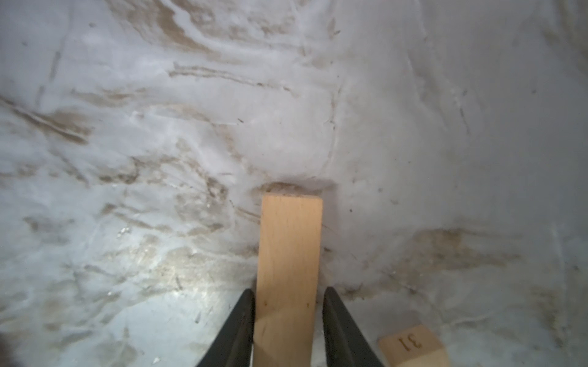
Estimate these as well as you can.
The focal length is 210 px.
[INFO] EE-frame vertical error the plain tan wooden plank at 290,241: 3 cm up
